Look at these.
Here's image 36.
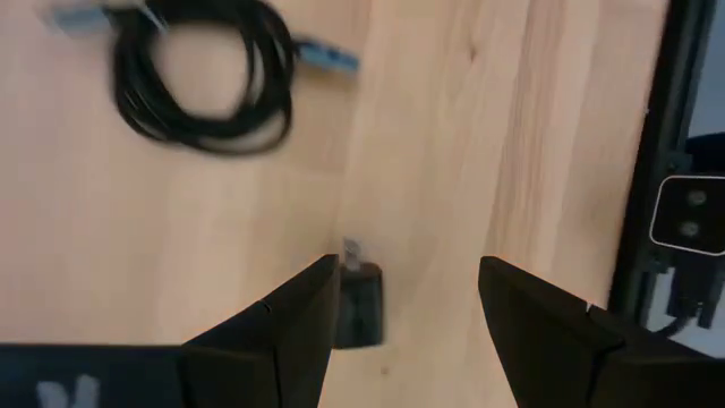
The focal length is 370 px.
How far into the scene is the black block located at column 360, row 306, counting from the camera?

0.192m.

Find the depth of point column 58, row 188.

0.190m.

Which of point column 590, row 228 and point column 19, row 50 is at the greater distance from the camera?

Point column 590, row 228.

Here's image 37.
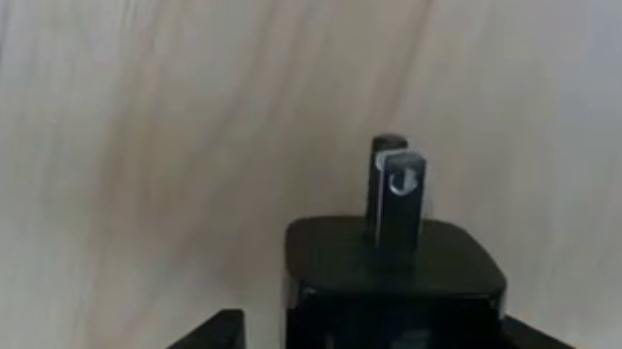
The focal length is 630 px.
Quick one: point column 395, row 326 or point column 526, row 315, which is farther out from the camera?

Point column 526, row 315.

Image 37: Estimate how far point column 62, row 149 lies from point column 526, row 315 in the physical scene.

0.096m.

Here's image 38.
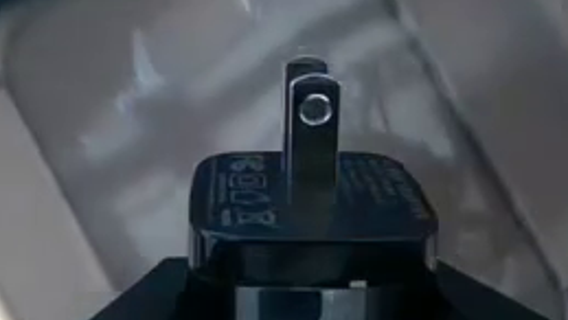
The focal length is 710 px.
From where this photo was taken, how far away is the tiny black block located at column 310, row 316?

0.094m.

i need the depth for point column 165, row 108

0.217m.

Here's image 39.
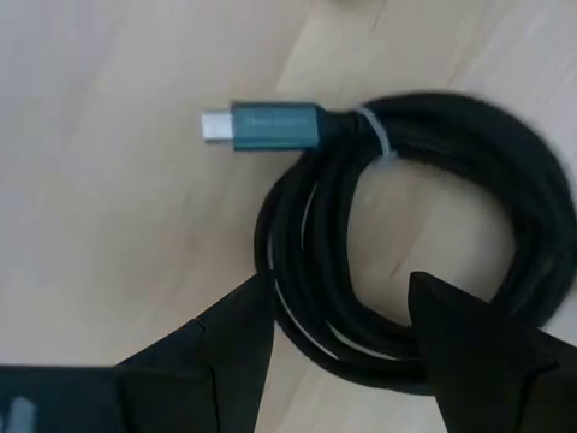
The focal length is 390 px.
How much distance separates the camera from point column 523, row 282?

0.119m.

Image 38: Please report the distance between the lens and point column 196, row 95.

0.216m.

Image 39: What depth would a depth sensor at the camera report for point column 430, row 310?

0.086m.

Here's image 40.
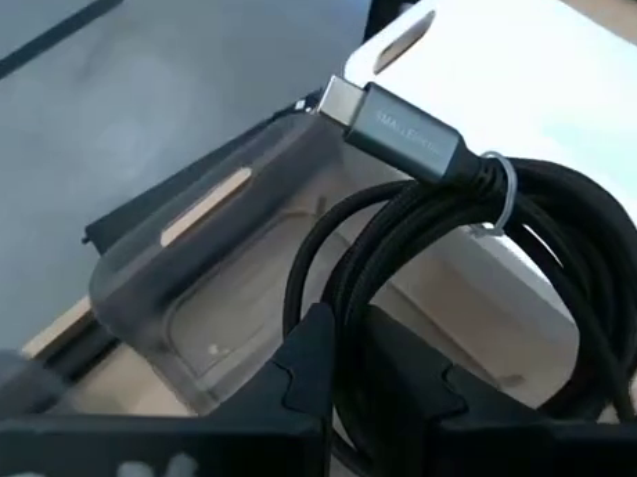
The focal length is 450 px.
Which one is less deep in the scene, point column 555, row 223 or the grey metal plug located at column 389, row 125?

The grey metal plug located at column 389, row 125.

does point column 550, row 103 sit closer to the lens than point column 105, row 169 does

Yes.

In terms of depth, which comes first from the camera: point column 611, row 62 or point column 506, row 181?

Point column 506, row 181.

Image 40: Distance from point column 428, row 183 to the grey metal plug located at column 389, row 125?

0.014m.

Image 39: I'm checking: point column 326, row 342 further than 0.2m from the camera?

No.

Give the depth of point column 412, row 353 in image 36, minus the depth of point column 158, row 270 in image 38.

0.129m.

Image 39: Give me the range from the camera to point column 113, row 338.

0.121m.

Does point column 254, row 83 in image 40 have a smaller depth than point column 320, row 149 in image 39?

No.

